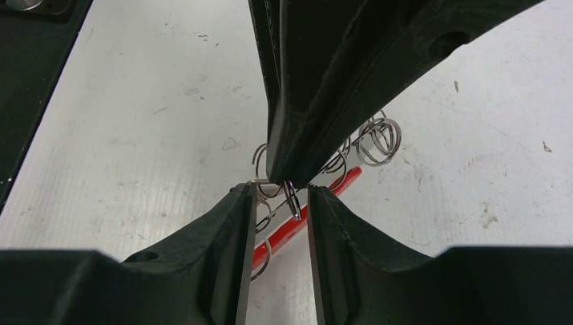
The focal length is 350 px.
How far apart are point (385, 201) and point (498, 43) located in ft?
0.735

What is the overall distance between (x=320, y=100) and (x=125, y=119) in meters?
0.225

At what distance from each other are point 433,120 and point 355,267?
26.7 cm

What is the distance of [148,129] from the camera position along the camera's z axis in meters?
0.271

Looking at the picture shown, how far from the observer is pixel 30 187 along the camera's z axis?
243 millimetres

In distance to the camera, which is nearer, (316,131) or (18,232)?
(316,131)

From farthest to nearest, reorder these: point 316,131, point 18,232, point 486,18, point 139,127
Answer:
point 139,127 → point 18,232 → point 316,131 → point 486,18

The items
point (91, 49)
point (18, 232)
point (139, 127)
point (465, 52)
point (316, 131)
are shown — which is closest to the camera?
point (316, 131)

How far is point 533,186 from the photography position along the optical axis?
28.2 centimetres

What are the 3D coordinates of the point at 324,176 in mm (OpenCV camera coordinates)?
(29, 11, 264)

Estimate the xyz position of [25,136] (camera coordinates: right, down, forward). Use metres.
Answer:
(-0.195, -0.019, 0.258)

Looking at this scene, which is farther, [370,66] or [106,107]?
[106,107]

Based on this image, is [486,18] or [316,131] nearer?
[486,18]

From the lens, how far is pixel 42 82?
0.915ft

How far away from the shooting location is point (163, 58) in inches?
11.82

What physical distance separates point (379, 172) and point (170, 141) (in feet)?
0.540

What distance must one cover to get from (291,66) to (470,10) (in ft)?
0.129

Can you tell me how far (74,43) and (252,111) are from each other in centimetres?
17.0

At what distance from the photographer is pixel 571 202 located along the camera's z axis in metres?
0.279

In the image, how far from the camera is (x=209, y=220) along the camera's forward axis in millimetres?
103

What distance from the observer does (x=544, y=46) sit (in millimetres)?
353

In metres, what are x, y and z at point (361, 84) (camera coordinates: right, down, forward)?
(0.019, -0.020, 0.088)

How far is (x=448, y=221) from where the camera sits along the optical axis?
0.861ft
